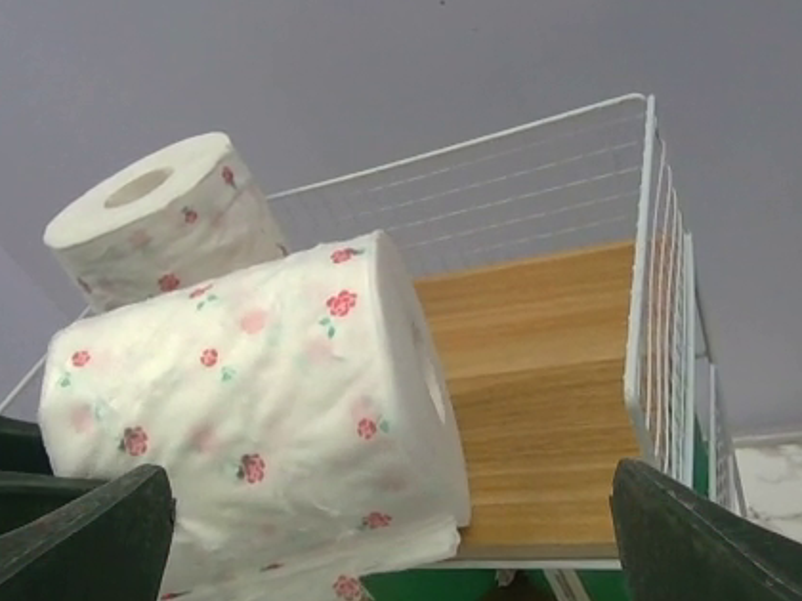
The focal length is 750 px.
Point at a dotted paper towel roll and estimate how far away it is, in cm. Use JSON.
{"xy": [182, 218], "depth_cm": 34.1}
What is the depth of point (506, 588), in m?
0.431
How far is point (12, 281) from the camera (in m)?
0.840
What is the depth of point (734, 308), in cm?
67.9
